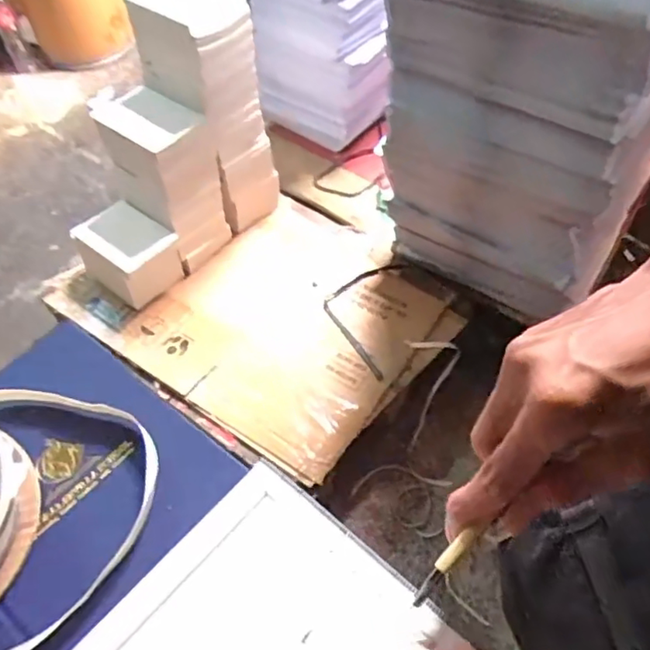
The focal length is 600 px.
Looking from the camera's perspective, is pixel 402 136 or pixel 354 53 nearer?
pixel 402 136

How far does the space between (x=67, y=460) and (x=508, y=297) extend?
1213mm

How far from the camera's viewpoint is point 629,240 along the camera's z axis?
0.757 metres

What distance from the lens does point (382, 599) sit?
0.292 m

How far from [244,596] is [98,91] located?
8.675 feet

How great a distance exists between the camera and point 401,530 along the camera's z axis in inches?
49.92

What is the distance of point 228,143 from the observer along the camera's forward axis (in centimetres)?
141.8

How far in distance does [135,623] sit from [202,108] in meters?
1.198

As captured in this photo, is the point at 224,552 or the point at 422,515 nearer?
the point at 224,552

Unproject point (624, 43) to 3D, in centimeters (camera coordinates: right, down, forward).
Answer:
(43.9, -41.4, 88.1)

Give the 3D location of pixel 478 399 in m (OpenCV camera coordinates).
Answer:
(0.362, 0.174, 1.411)

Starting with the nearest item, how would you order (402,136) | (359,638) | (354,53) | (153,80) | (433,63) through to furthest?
(359,638) < (433,63) < (402,136) < (153,80) < (354,53)

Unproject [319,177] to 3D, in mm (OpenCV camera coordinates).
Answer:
(-18, -447, 1817)

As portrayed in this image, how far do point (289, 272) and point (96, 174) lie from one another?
989mm

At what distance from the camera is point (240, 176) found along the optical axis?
1.502 m

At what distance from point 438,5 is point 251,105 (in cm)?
52.9

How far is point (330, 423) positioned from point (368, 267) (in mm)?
493

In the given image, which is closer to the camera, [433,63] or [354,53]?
[433,63]

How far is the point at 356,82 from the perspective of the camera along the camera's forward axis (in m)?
1.764

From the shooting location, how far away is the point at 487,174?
1.149m

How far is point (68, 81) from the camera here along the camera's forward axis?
250.6cm

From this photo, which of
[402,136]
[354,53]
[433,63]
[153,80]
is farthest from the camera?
[354,53]

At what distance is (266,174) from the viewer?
1.558m
